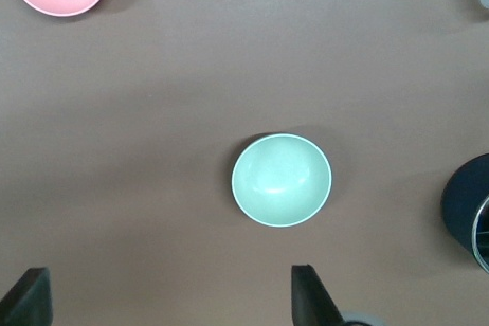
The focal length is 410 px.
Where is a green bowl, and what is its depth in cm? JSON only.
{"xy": [283, 170], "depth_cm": 60.5}
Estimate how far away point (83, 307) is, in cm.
67.6
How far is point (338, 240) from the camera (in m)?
0.631
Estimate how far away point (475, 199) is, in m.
0.534
